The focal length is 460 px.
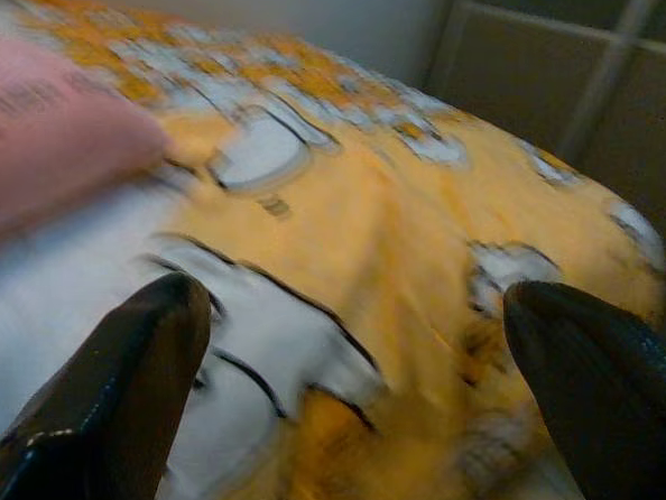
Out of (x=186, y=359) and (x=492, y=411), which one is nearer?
(x=186, y=359)

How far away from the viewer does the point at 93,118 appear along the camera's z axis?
1.228 feet

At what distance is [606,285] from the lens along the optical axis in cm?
60.1

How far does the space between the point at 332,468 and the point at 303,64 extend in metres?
0.997

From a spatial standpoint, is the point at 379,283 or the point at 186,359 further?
the point at 379,283

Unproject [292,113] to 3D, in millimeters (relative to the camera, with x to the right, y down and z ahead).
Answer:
(-46, -152, 510)

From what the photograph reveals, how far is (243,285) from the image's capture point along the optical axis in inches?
13.88

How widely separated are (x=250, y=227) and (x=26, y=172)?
0.169m

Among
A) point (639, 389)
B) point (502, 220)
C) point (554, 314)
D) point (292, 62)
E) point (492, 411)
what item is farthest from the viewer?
point (292, 62)

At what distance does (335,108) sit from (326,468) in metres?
0.651

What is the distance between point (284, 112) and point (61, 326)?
316 mm

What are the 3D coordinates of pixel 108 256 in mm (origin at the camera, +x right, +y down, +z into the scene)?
(-176, 5, 353)

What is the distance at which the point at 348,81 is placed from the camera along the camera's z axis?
1055mm

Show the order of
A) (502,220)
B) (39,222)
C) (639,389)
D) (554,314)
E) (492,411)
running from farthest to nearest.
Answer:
(502,220)
(492,411)
(39,222)
(554,314)
(639,389)

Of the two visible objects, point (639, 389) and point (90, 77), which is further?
point (90, 77)

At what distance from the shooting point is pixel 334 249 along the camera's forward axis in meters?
0.396

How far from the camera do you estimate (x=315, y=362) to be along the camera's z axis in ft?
1.139

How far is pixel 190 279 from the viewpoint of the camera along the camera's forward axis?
0.099 m

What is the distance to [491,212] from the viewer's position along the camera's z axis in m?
0.606

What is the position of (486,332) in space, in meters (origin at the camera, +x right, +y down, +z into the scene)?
(0.139, 0.075, 0.416)

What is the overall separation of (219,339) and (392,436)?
18.4 cm

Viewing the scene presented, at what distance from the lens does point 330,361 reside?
352mm

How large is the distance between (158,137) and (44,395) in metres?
0.413
